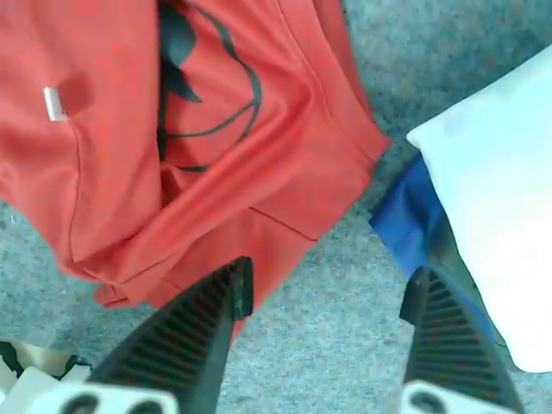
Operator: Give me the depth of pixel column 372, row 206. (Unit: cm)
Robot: 23.0 cm
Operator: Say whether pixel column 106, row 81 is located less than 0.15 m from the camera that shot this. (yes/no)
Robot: no
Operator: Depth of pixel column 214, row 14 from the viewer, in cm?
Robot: 18.9 cm
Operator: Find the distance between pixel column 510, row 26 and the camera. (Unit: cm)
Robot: 19.7 cm
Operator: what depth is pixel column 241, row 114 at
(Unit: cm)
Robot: 20.6 cm
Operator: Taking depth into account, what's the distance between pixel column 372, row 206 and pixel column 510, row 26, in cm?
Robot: 11.5 cm
